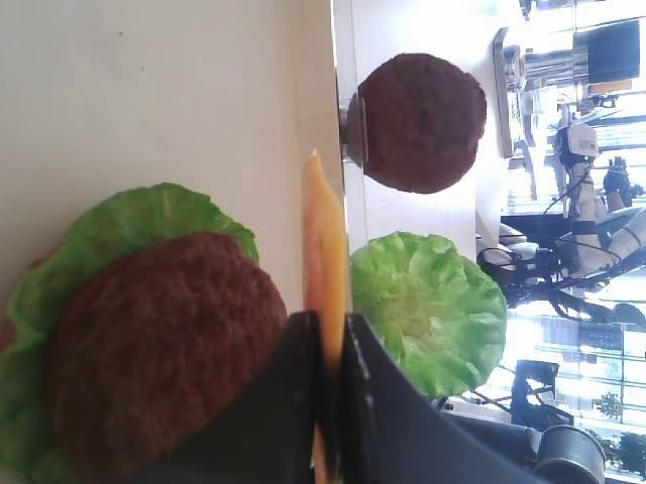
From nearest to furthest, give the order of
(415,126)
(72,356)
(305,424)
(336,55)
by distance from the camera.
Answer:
(305,424)
(72,356)
(336,55)
(415,126)

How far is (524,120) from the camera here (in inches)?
57.51

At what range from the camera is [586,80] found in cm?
116.5

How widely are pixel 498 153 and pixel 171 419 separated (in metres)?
1.171

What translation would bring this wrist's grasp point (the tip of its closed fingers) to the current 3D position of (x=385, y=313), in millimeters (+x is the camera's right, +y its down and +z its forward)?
(42, 37, 228)

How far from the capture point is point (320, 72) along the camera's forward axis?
11.26 inches

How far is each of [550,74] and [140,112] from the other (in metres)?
1.275

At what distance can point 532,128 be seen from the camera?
1.592m

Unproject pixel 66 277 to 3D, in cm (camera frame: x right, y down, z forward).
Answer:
(-7.6, 1.7, 14.7)

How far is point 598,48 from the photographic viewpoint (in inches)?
44.30

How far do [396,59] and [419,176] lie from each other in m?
0.077

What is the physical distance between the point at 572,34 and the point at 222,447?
132.1cm

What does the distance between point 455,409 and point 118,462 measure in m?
0.482

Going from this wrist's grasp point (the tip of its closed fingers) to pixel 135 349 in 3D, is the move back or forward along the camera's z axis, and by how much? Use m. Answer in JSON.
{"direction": "forward", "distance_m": 0.020}

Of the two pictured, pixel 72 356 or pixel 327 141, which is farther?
pixel 327 141

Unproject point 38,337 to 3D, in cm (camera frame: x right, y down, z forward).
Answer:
(-7.8, 3.2, 13.6)

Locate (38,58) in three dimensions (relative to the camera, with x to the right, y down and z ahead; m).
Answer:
(-0.093, -0.053, 0.163)

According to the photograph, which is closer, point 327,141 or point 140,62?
point 140,62

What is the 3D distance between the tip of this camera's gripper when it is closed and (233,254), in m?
0.068

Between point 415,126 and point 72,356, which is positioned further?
point 415,126

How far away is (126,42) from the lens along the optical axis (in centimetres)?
19.2

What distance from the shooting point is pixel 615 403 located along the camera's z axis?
12.525ft

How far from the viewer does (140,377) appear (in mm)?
142

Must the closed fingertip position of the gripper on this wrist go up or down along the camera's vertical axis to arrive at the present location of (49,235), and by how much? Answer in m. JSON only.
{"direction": "up", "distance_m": 0.023}

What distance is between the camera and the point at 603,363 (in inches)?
150.09

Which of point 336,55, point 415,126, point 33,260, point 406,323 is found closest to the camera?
point 33,260

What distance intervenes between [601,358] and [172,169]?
4.346 m
